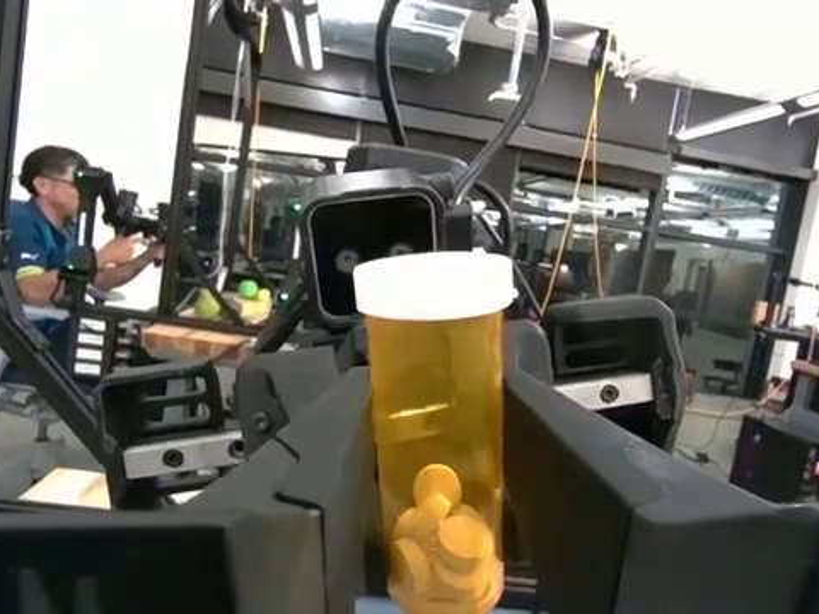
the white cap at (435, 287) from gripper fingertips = 0.031 meters
